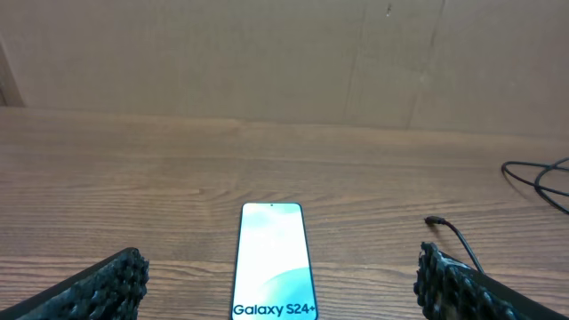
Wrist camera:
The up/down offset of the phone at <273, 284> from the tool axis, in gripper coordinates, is 6 in down.
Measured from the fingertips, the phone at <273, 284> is 8 in away.
